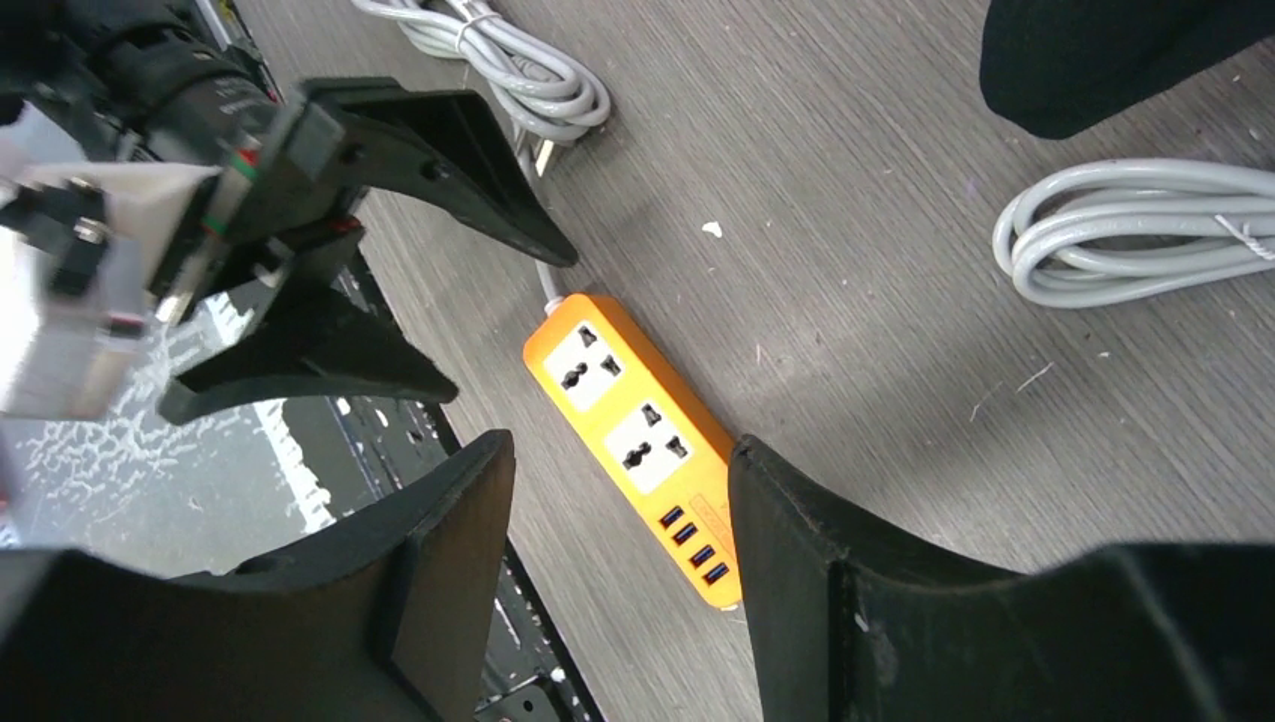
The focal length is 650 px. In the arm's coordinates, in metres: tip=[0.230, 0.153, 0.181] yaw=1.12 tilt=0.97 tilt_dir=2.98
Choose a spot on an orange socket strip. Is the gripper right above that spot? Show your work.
Orange socket strip: at (657, 439)
Going straight down, the gripper lands at: (761, 418)
Error right in the picture ≈ -0.042 m
Error up in the picture ≈ -0.010 m
Picture right, in the arm's axes = (cos(yaw), sin(yaw)) = (cos(1.12), sin(1.12)) = (0.436, 0.900)
Picture up, in the arm's axes = (-sin(yaw), cos(yaw)) = (-0.900, 0.436)
Move = error right × picture right + error up × picture up = -0.042 × (0.436, 0.900) + (-0.010) × (-0.900, 0.436) = (-0.009, -0.042) m
New position = tip + move = (0.230, 0.153) + (-0.009, -0.042) = (0.221, 0.111) m
Length of the move = √((-0.009)² + (-0.042)²) = 0.043 m
Lined up (within 0.02 m)? 0.043 ≥ 0.02, so no
